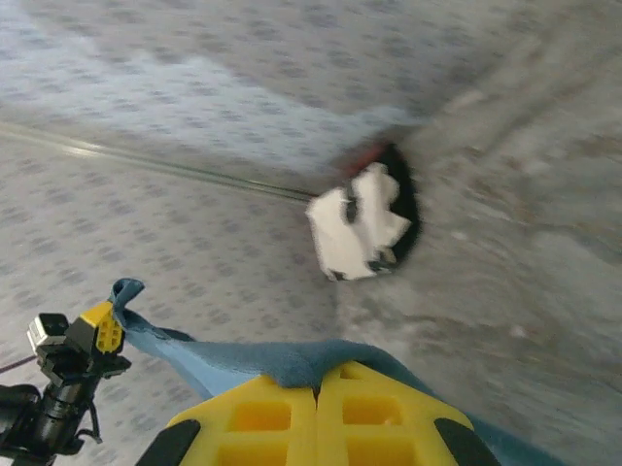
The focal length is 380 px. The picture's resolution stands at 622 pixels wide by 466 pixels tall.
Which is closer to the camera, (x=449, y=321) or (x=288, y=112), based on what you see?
(x=449, y=321)

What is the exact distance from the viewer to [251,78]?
2.152ft

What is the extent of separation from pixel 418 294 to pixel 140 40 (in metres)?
0.62

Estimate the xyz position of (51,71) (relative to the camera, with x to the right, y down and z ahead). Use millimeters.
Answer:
(-456, -284, 657)

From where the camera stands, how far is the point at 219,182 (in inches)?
39.19

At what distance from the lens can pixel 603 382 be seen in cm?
38.9

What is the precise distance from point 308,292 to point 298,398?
95.3cm

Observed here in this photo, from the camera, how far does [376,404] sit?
71mm

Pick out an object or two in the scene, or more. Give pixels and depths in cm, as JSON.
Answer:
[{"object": "fabric", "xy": [262, 359], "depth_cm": 8.5}]

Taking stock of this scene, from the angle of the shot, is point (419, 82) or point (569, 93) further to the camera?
point (419, 82)

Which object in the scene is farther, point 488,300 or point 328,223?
point 328,223

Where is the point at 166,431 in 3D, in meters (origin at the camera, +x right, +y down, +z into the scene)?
(-0.024, 0.032, 0.061)

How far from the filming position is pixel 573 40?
1.584 feet

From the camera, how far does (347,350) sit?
9.2 centimetres

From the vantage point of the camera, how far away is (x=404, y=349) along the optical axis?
696mm

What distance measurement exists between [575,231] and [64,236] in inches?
36.75

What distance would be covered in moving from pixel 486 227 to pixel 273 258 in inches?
22.53

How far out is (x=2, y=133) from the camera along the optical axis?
0.82 m
